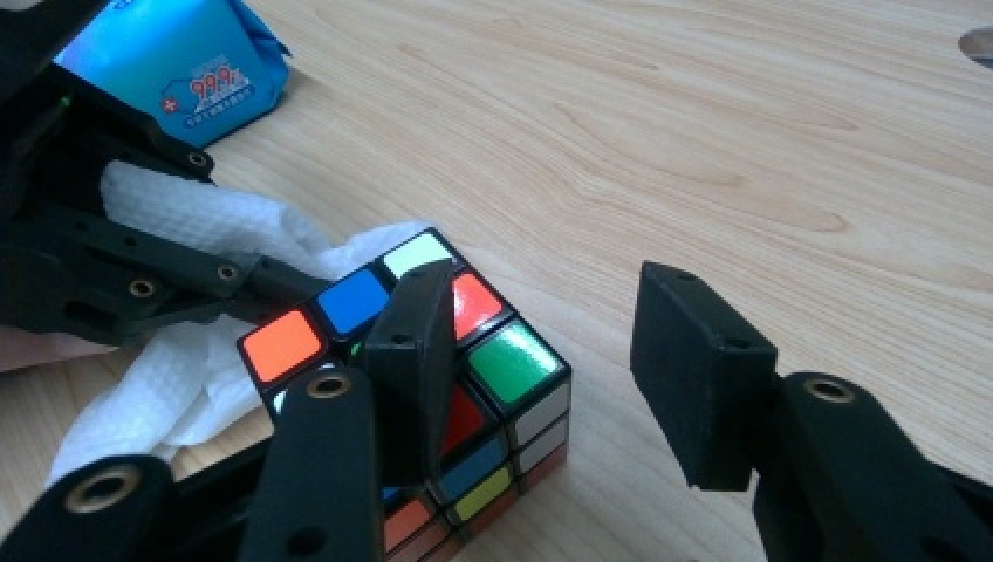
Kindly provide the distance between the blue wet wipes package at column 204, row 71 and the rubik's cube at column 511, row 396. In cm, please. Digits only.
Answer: 22.9
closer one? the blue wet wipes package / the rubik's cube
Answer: rubik's cube
